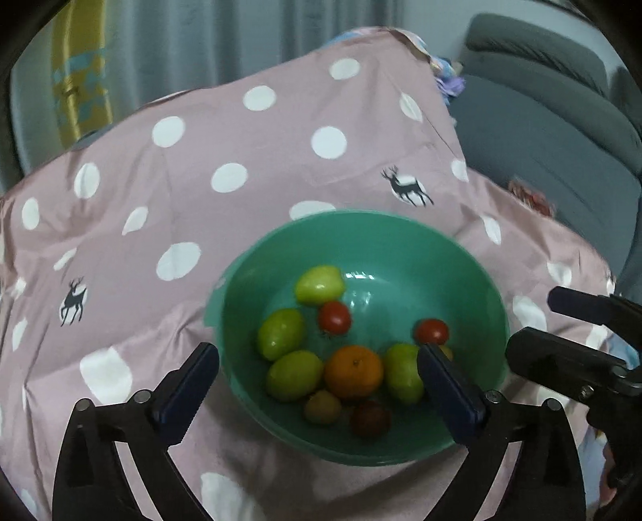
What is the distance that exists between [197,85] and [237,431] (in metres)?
0.977

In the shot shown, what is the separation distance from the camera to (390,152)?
1.397 feet

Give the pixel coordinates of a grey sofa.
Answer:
(554, 120)

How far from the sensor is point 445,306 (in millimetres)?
213

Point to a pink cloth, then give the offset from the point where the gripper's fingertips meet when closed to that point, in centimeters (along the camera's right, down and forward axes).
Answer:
(241, 132), offset (-15.1, -30.9, 28.0)

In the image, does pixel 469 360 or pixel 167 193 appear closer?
pixel 469 360

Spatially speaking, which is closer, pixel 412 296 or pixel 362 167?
pixel 412 296

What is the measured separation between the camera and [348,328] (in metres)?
0.214

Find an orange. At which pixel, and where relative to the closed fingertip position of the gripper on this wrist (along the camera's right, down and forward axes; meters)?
(353, 371), offset (0.025, 0.034, 0.033)

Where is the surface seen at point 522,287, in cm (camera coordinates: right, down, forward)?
(30.0, 2.2, 27.3)

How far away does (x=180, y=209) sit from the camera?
362mm

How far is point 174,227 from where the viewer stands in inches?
13.25

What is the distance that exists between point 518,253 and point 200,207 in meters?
0.556

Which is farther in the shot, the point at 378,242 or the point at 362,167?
the point at 362,167

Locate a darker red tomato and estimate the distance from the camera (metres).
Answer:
[369, 419], 0.147 metres

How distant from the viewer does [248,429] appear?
0.478ft

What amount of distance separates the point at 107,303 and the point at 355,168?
46.7cm

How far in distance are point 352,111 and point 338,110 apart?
0.098 feet

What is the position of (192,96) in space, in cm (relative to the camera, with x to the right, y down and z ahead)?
(-26.6, -37.1, 37.0)

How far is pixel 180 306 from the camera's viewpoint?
0.197 meters

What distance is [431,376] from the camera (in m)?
0.089
